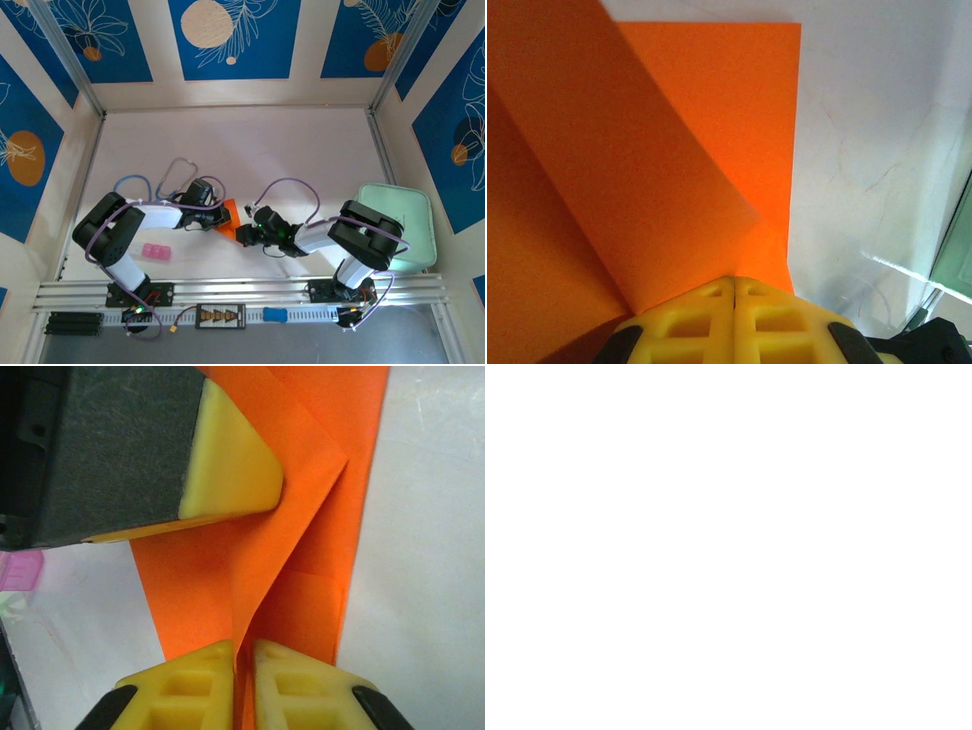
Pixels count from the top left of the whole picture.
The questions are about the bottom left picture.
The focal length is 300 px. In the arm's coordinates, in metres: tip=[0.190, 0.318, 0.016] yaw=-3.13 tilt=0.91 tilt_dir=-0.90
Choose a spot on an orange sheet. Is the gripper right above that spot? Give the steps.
Orange sheet: at (227, 578)
Going straight down, the gripper lands at: (259, 652)
Error right in the picture ≈ -0.013 m
Error up in the picture ≈ 0.025 m
Picture right, in the arm's axes = (cos(yaw), sin(yaw)) = (cos(-3.13), sin(-3.13)) = (-1.000, -0.012)
Picture up, in the arm's axes = (-sin(yaw), cos(yaw)) = (0.012, -1.000)
Move = error right × picture right + error up × picture up = -0.013 × (-1.000, -0.012) + 0.025 × (0.012, -1.000) = (0.013, -0.025) m
Target = tip + move = (0.190, 0.318) + (0.013, -0.025) = (0.203, 0.293) m
Distance to move = √(0.013² + (-0.025)²) = 0.028 m
Lined up (within 0.02 m)? 0.028 ≥ 0.02, so no
